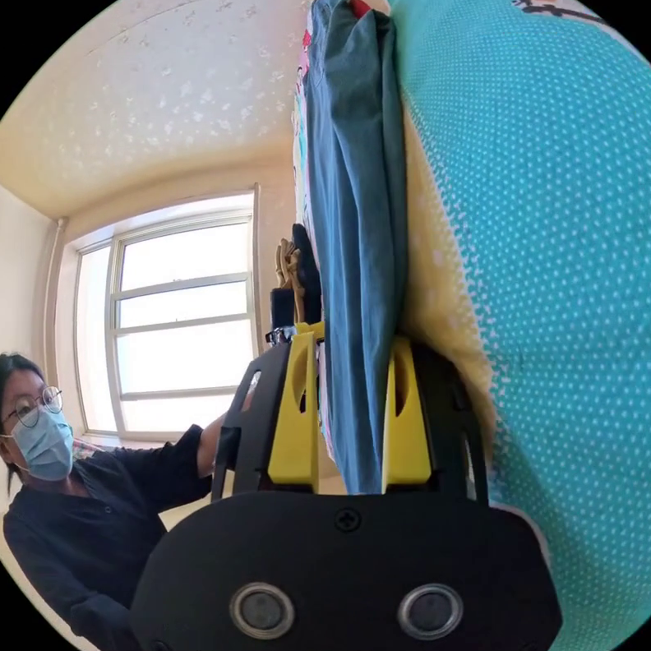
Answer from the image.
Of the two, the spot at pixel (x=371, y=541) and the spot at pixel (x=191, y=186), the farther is the spot at pixel (x=191, y=186).
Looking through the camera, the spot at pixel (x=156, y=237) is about 1.80 m away.
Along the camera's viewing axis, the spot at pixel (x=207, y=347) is 1.77 m out.
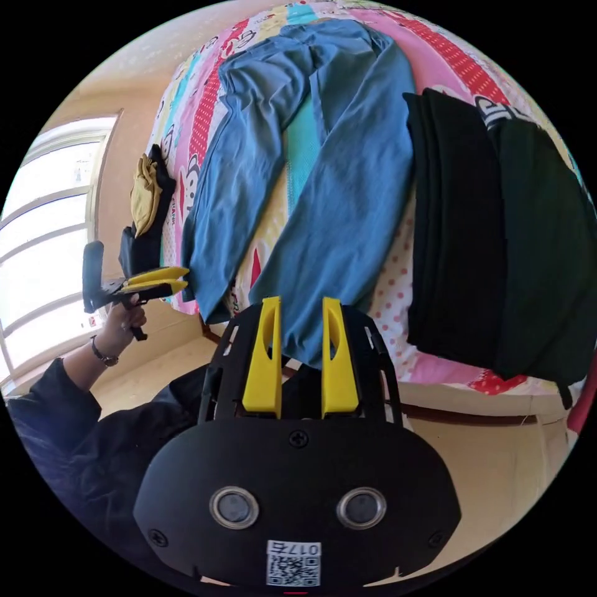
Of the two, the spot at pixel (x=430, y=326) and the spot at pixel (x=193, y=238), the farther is the spot at pixel (x=193, y=238).
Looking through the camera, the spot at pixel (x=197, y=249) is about 0.38 m away.
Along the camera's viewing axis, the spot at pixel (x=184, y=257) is 0.41 m out.
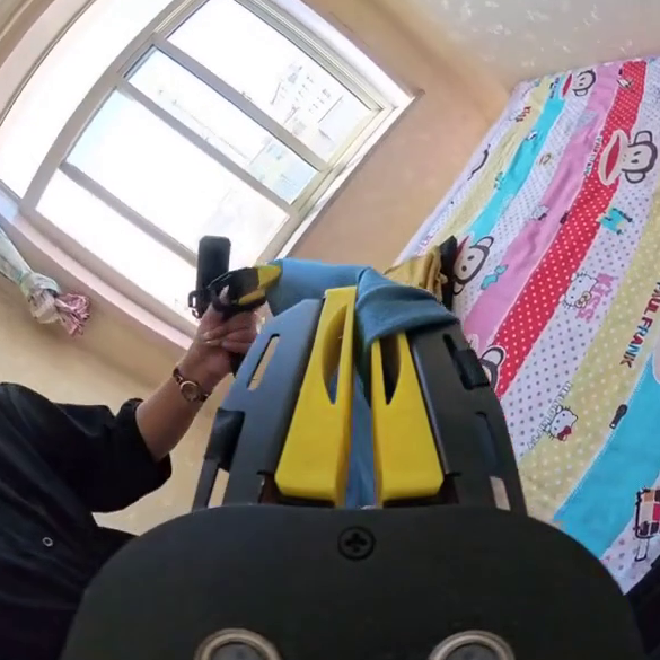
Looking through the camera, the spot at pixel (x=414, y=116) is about 1.48 m away.
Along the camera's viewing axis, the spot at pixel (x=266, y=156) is 1.63 m out.
